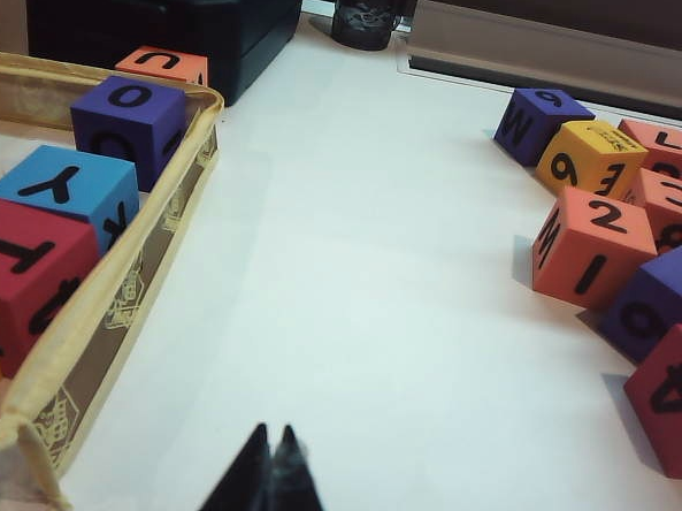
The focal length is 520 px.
<question>how far ahead along the gripper direction is the orange cube seen at (663, 139)
Answer in centimetres.</question>
<answer>34.3 cm</answer>
<question>How much more forward travel do the fingers need to be level with the orange block seen at (594, 241) in centimetres?</question>
<answer>19.2 cm</answer>
<question>Would a 10 cm advance of the TCP along its approach vector fall short of the beige-rimmed fabric tray seen at (52, 402)? True or false?</question>
<answer>False</answer>
<question>left or right of the gripper, the beige-rimmed fabric tray seen at (52, 402)?</question>
<answer>Left</answer>
<question>lateral delta fingertips to the orange cube seen at (663, 139)
Answer in centimetres.</question>
<answer>Right: 27.8 cm</answer>
